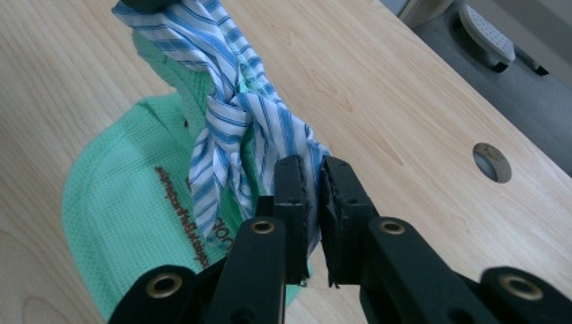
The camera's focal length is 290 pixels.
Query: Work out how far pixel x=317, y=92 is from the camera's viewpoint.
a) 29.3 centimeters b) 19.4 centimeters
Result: a
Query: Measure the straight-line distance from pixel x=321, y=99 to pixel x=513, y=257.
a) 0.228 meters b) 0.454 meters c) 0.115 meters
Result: a
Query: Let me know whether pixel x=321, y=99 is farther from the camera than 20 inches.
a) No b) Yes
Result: a
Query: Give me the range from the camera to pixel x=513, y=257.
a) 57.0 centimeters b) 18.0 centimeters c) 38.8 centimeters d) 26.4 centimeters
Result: d
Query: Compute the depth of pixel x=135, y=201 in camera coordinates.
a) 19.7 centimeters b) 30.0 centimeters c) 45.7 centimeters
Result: a
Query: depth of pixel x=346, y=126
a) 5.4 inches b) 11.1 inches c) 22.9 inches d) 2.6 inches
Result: b
